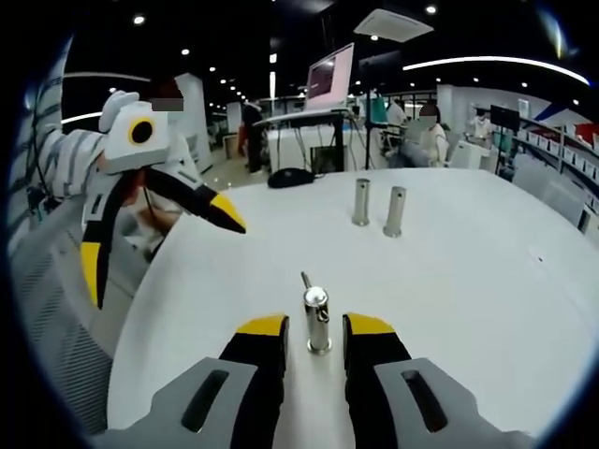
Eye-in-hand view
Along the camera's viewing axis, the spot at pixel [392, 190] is 22.9 centimeters out.
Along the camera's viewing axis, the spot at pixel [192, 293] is 18.0 centimeters out.
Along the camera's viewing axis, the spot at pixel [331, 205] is 34.3 centimeters out.
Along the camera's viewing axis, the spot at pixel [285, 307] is 16.7 centimeters out.
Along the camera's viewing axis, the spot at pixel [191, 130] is 304.3 centimeters out.
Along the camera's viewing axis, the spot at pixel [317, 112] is 49.6 centimeters out.
